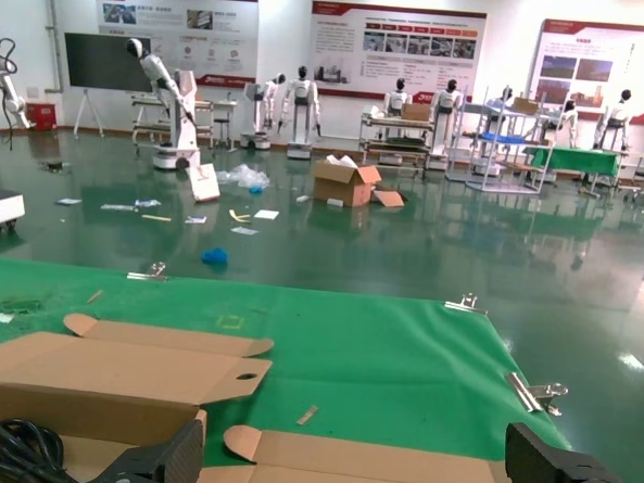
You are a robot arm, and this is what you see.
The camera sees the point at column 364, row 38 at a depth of six hundred nineteen centimetres.
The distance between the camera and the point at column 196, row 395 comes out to forty-two centimetres.
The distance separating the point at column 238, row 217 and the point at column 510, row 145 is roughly four hundred fifteen centimetres.
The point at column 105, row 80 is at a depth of six hundred fifty-three centimetres.
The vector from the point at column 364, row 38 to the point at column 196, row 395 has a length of six hundred fifty-nine centimetres.
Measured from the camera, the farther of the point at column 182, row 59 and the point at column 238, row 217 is the point at column 182, row 59.
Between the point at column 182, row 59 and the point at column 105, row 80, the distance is one hundred twenty-five centimetres.
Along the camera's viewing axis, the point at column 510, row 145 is five hundred eighty-nine centimetres out.
